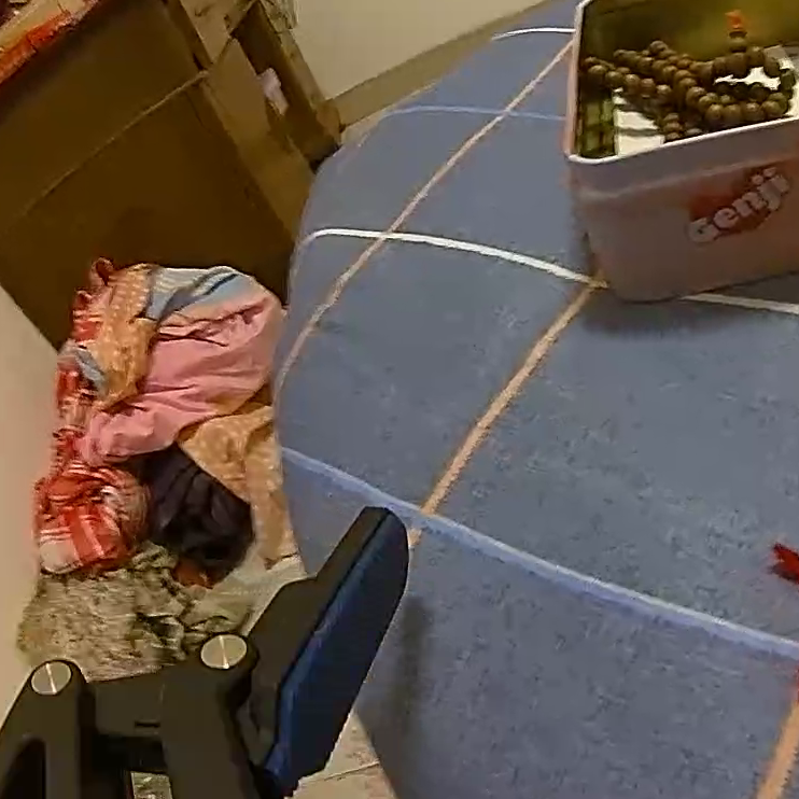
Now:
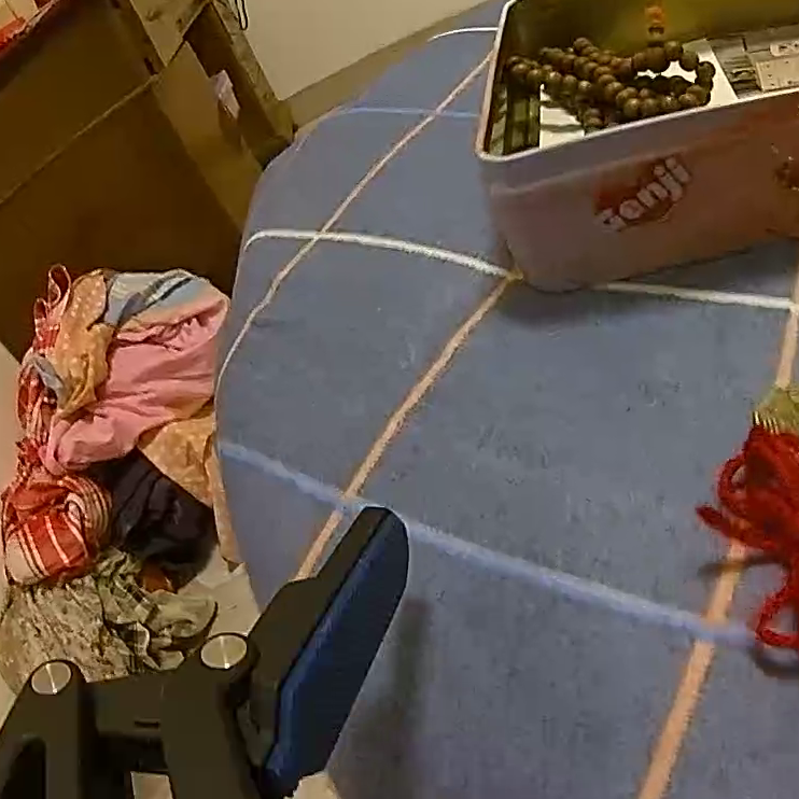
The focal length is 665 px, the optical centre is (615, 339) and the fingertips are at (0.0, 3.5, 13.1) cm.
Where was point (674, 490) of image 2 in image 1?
[776, 513]
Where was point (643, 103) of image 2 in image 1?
[726, 110]
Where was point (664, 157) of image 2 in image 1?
[763, 166]
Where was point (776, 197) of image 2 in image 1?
out of view
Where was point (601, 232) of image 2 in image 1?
[694, 240]
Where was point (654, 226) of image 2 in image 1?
[748, 236]
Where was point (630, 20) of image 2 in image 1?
[704, 25]
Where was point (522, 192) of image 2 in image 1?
[613, 197]
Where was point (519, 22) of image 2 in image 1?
[593, 23]
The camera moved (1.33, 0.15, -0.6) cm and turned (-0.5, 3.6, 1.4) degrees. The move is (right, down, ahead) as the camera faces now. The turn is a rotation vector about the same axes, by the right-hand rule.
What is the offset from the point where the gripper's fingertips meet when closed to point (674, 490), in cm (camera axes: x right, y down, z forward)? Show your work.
In image 1: (776, 513)
Lens distortion: too large to triangulate
Estimated depth ≈ 13.9 cm
Right of the camera = (x - centre x) * depth / focal length = (674 - 615) * 13.9 / 665 = 1.2 cm
Down from the camera = (y - centre y) * depth / focal length = (490 - 339) * 13.9 / 665 = 3.2 cm
Offset = (right, down, depth) - fingertips = (1.2, 3.2, 13.9) - (0.0, 3.5, 13.1) = (1.2, -0.3, 0.8) cm
Between the fingers? maybe
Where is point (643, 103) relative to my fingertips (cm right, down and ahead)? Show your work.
In image 1: (726, 110)
Lens distortion: too large to triangulate
Estimated depth ≈ 23.0 cm
Right of the camera ≈ 1.0 cm
Down from the camera ≈ -8.5 cm
Offset = (right, down, depth) - fingertips = (1.0, -8.5, 23.0) - (0.0, 3.5, 13.1) = (1.0, -12.0, 9.9) cm
Between the fingers? no
